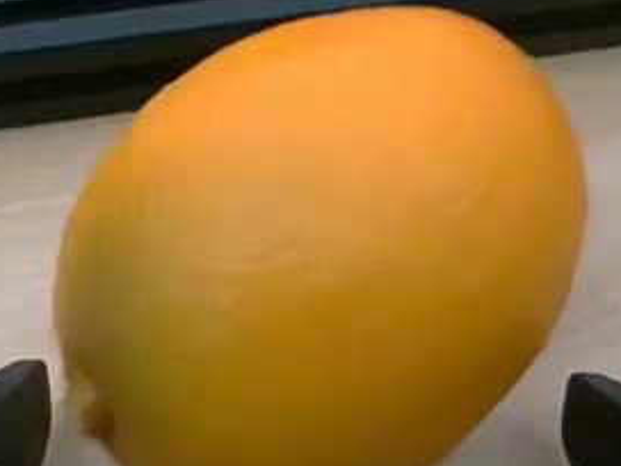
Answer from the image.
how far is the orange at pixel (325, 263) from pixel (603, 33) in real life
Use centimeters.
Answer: The distance is about 11.4 cm.
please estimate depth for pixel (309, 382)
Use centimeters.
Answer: It's about 7.8 cm away.
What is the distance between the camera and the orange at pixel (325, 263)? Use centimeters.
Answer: Roughly 7.7 cm from the viewpoint.
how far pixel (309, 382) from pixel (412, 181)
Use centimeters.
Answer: Looks like 2.4 cm.
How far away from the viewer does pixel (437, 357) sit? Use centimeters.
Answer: Somewhere near 8.0 cm.
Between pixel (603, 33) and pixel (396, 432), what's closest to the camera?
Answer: Pixel (396, 432) is closer.
